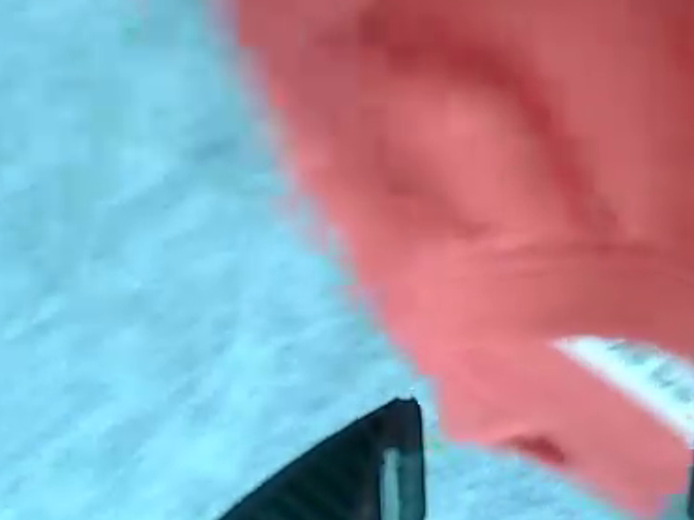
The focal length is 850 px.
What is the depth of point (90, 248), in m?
0.154
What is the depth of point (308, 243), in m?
0.162
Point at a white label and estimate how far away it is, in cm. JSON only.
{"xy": [657, 379], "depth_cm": 17.1}
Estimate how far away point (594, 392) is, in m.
0.171
